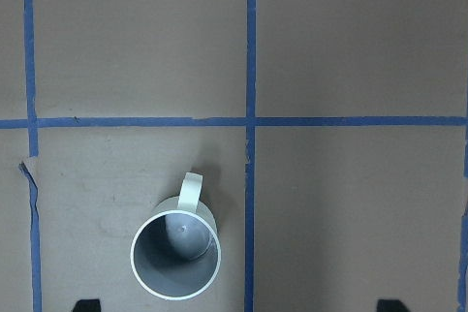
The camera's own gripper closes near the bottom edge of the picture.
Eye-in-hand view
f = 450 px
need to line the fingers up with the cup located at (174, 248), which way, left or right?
left

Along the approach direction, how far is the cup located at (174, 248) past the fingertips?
339 mm

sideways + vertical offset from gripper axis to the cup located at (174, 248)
left 44 mm, down 94 mm

